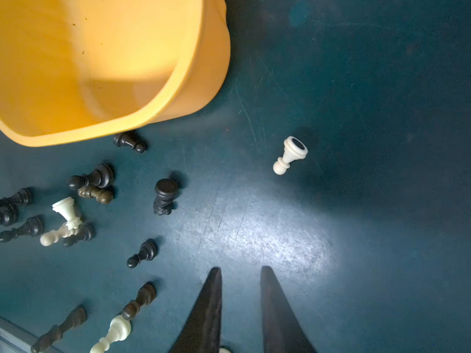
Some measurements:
<question>Follow the gripper's pointing line: does it get within 3 centimetres of the black knight? Reply YES or NO.</question>
<answer>NO.</answer>
<question>Give the two-axis move, ignoring depth, that centers the gripper on the lone cream pawn at pixel (289, 154).</question>
<answer>Right: 3 centimetres and up: 3 centimetres.</answer>
<question>Which way must you shift to be aligned with the black pawn at pixel (129, 141): left or right?</question>
<answer>Left.</answer>
